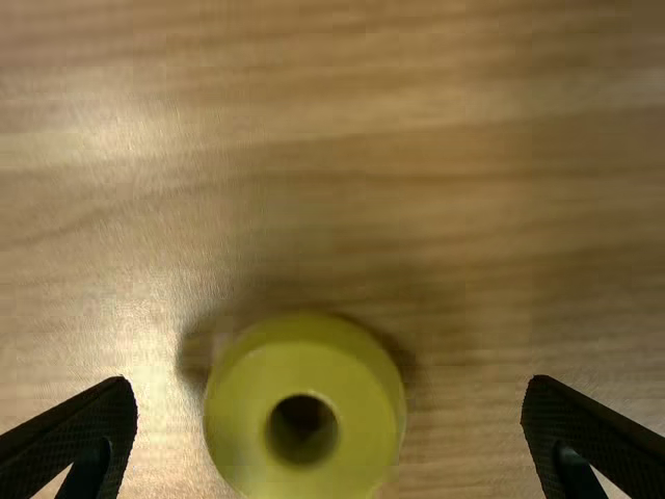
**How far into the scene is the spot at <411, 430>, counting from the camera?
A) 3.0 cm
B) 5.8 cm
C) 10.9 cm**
C

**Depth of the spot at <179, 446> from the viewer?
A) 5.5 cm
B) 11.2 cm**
B

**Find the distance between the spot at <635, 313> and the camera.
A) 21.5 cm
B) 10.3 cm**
B

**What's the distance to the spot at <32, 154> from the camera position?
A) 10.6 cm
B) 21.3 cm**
A

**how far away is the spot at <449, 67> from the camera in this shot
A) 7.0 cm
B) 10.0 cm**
B

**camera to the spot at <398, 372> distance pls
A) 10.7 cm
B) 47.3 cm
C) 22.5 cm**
A

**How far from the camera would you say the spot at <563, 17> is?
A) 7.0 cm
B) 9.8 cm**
B

